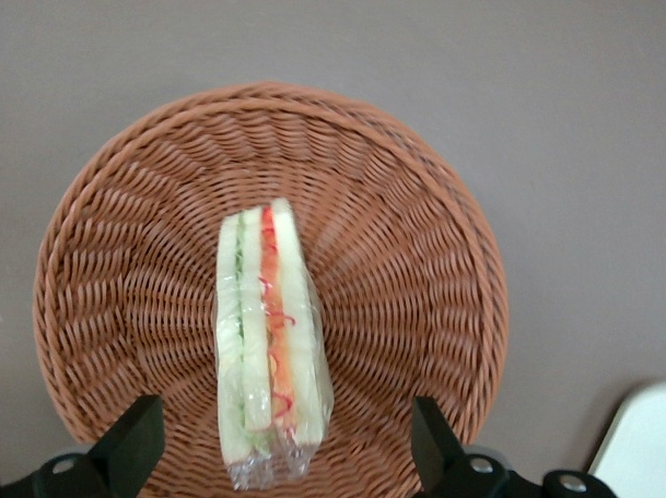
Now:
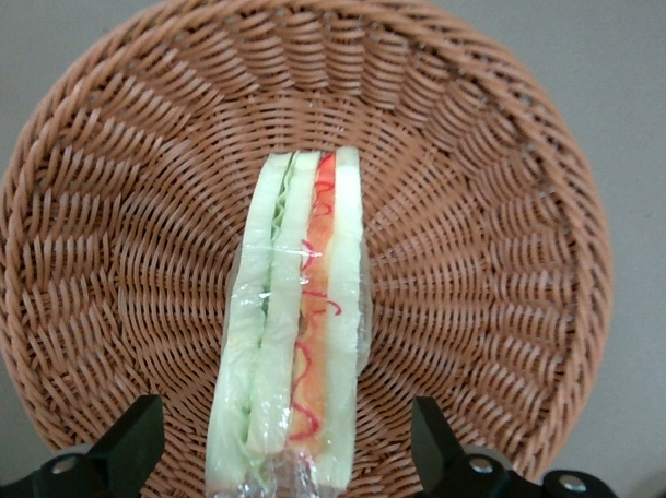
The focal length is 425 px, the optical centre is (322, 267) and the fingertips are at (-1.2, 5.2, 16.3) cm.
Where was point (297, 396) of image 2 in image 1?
[274, 388]
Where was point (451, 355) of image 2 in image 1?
[406, 336]
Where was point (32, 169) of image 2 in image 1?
[64, 239]
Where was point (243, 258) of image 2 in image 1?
[219, 301]
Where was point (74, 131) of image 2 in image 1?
[94, 206]
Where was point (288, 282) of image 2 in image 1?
[253, 310]
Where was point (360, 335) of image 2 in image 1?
[312, 336]
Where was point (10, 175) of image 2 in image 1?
[46, 244]
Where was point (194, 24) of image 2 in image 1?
[178, 124]
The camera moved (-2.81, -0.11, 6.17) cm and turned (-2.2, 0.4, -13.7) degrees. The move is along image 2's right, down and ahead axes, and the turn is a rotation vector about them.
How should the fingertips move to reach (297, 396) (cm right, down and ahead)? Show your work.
In image 1: (274, 388)
Lens distortion: small
Without the rotation = (274, 388) rotated by (2.2, -0.4, 13.7) degrees = (246, 356)
Parallax in x = 246 - 297 = -51 px
Pixels from centre = 246 - 322 = -76 px
Depth = (focal length × move right - pixels from centre × move ahead) / parallax = (425 × (-2.81) - (-76) × 6.17) / (-51) = (-1194.25 - (-468.92)) / (-51) = -725.33 / (-51) = 14.2 cm
Right of the camera = (x - centre x) × depth / focal length = (297 - 322) × 14.2 / 425 = -0.8 cm
Down from the camera = (y - centre y) × depth / focal length = (396 - 267) × 14.2 / 425 = 4.3 cm
From the fingertips = (right, down, depth) - fingertips = (-0.8, 4.3, 14.2) - (-1.2, 5.2, 16.3) = (0.4, -0.9, -2.1) cm
Would closing now pinch that exact spot? maybe
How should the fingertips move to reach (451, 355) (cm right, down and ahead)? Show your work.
In image 1: (406, 336)
Lens distortion: small
Without the rotation = (406, 336) rotated by (2.2, -0.4, 13.7) degrees = (386, 337)
Parallax in x = 386 - 451 = -65 px
Pixels from centre = 386 - 322 = 64 px
Depth = (focal length × move right - pixels from centre × move ahead) / parallax = (425 × (-2.81) - 64 × 6.17) / (-65) = (-1194.25 - 394.88) / (-65) = -1589.13 / (-65) = 24.4 cm
Right of the camera = (x - centre x) × depth / focal length = (451 - 322) × 24.4 / 425 = 7.4 cm
Down from the camera = (y - centre y) × depth / focal length = (355 - 267) × 24.4 / 425 = 5.1 cm
From the fingertips = (right, down, depth) - fingertips = (7.4, 5.1, 24.4) - (-1.2, 5.2, 16.3) = (8.6, -0.1, 8.1) cm
Would closing now pinch that exact spot? no
